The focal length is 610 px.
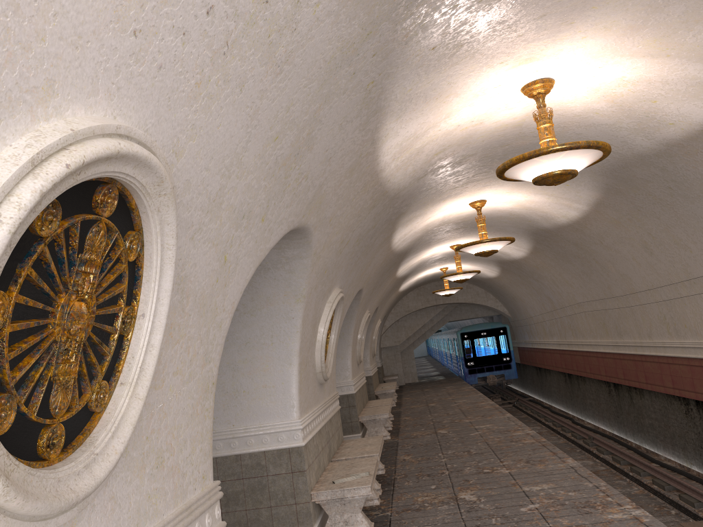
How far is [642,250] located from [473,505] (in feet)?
17.7

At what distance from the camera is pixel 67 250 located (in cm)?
231

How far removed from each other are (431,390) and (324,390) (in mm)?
14189

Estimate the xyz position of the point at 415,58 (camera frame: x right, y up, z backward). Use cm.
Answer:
(43, 137, -407)

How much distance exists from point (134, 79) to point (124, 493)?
5.07 feet

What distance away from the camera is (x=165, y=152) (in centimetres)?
223

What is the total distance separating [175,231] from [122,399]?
25.4 inches

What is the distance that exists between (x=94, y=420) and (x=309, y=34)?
188 centimetres

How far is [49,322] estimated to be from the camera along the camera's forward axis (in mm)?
1771

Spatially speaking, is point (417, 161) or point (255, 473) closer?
point (255, 473)

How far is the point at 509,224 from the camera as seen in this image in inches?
488

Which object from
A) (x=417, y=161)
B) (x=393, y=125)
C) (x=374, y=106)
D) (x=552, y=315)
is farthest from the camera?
(x=552, y=315)

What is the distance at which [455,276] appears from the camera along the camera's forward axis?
48.4ft

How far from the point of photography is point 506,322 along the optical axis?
2673 cm

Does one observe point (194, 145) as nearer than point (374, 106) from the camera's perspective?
Yes

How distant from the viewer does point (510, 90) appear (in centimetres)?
563

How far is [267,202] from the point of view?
11.9ft

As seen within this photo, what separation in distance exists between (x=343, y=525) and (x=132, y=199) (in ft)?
16.1

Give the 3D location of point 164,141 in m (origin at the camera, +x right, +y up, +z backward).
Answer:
(-0.67, 0.44, -2.19)

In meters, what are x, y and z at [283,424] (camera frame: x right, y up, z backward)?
(-0.68, -1.61, -6.09)

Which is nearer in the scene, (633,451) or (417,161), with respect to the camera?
(417,161)

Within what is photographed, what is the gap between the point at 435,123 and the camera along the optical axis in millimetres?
5671

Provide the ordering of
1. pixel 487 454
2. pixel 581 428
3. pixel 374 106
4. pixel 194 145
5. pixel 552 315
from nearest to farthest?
pixel 194 145 < pixel 374 106 < pixel 487 454 < pixel 581 428 < pixel 552 315
